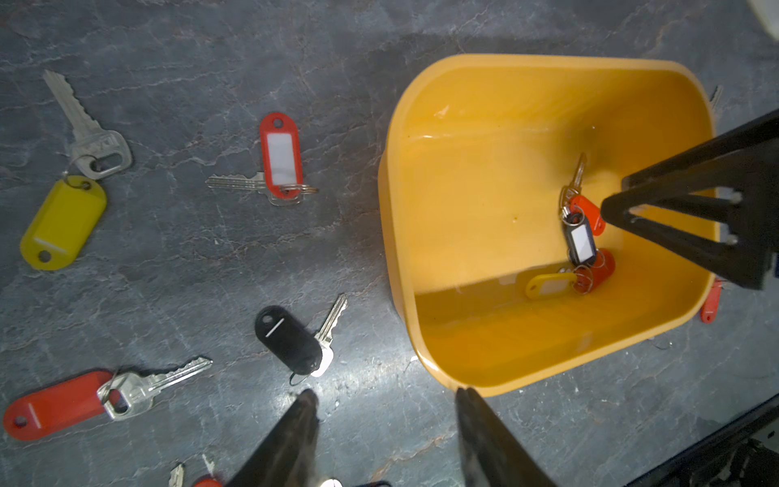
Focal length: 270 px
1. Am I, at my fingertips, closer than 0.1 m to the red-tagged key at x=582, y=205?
Nope
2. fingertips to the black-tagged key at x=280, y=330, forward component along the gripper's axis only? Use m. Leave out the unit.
0.068
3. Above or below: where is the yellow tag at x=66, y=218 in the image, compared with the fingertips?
Above
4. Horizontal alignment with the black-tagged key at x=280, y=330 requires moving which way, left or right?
left
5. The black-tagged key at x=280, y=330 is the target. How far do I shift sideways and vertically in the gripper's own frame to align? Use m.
0.067 left; 0.034 down
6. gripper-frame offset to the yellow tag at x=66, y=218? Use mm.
164 left; 37 up; 68 forward
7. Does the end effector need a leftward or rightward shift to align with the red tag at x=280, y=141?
left
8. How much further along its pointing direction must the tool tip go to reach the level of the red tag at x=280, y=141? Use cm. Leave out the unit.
11.5
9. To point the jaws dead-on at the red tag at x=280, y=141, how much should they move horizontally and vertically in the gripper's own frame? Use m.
0.066 left; 0.066 up
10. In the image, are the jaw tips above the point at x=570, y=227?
Nope
